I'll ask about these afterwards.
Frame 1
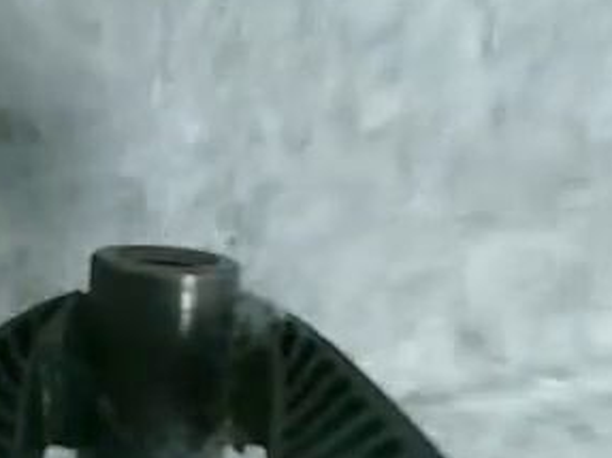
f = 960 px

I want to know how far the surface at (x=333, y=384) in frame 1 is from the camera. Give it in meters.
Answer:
0.111 m
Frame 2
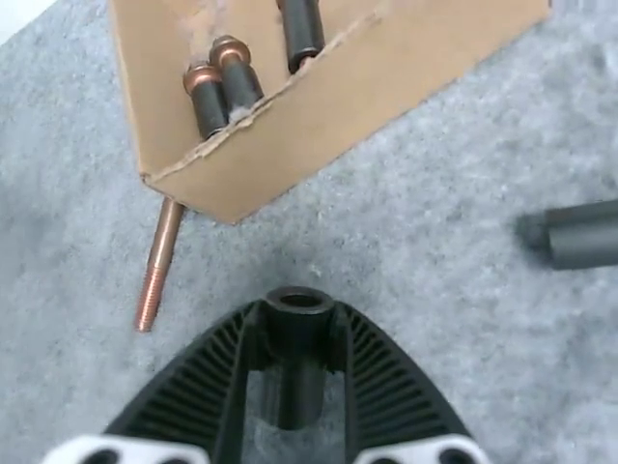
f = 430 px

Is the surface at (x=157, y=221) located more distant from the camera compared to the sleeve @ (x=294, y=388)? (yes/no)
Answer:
Yes
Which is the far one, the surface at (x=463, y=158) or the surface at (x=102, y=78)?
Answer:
The surface at (x=102, y=78)
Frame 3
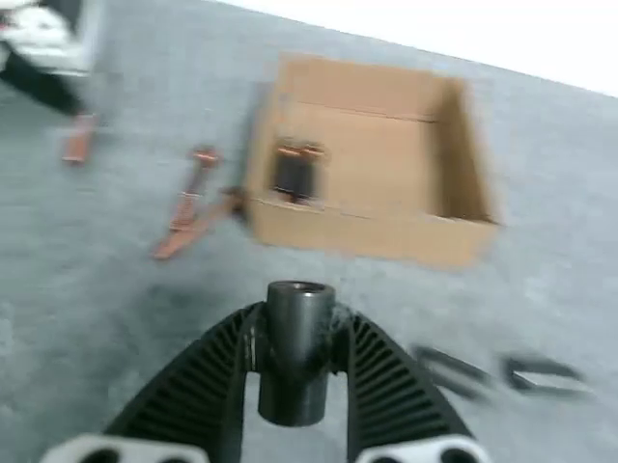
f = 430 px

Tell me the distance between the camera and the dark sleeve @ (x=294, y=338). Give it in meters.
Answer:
0.109 m
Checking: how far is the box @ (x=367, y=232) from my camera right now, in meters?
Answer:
0.274 m
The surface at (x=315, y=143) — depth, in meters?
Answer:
0.356 m
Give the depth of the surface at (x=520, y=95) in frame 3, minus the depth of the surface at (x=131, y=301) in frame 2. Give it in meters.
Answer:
0.214 m
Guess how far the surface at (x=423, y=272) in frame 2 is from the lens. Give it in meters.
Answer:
0.148 m
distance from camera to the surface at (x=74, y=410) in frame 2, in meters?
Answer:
0.205 m
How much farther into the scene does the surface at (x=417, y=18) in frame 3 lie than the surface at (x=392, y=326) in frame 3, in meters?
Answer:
0.187 m
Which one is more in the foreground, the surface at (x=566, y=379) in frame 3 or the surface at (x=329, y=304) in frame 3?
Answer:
The surface at (x=329, y=304) in frame 3
